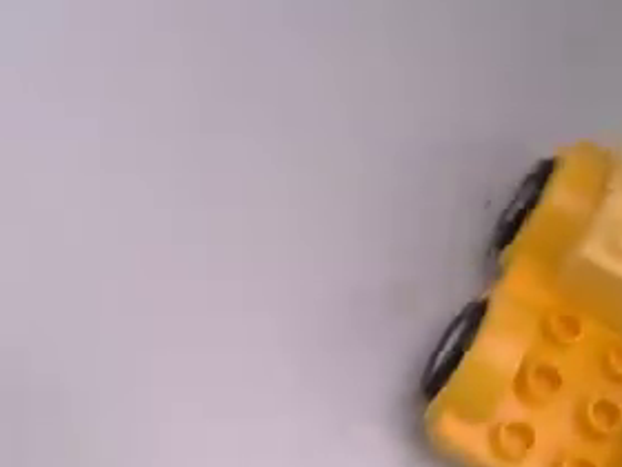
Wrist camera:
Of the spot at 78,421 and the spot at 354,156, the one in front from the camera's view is the spot at 78,421.
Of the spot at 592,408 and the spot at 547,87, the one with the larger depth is the spot at 547,87.
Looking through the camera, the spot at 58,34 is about 24.4cm away.
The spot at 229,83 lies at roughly 24.8cm from the camera.
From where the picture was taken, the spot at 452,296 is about 23.0cm away.
